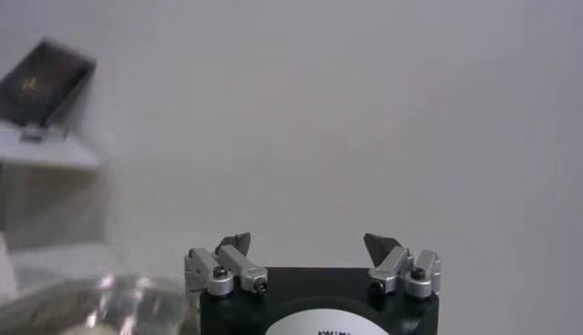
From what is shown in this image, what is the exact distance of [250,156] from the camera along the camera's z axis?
1.963ft

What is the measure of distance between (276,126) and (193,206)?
26.6cm

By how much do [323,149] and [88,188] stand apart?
750mm

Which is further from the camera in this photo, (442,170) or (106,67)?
(106,67)

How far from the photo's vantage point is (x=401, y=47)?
480 mm

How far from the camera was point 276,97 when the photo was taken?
0.580 m

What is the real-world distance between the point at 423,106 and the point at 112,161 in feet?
2.612

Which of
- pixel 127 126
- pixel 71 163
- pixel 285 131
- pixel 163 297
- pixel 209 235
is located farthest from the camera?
pixel 127 126

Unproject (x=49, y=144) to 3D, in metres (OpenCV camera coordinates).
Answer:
(-0.636, -0.064, 0.766)

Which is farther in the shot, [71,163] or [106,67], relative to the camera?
[106,67]

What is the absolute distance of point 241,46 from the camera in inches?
24.98

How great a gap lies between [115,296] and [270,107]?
1.299 ft

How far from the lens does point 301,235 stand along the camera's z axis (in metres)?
0.529

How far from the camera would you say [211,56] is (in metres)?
0.675

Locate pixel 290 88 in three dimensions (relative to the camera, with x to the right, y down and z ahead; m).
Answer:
(-0.009, -0.152, 0.566)

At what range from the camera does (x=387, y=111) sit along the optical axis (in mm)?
476

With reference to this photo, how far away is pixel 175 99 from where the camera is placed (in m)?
0.722

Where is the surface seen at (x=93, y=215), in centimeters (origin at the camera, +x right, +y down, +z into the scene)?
(-58.4, 13.4, 85.6)

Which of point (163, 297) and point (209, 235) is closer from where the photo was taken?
point (163, 297)

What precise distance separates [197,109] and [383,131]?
0.426 m

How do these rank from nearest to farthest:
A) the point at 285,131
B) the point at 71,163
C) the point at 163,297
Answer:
the point at 163,297 → the point at 285,131 → the point at 71,163

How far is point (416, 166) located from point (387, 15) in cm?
25.7

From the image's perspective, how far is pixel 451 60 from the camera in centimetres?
44.9
